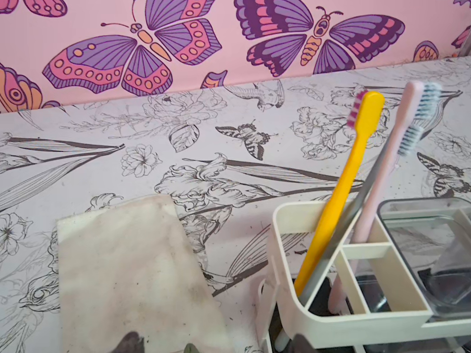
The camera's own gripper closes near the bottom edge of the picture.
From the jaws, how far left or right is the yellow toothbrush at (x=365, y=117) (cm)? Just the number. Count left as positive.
-8.8
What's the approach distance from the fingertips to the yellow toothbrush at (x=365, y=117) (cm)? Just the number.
11.5
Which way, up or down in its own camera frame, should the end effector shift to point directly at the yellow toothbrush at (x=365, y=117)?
up
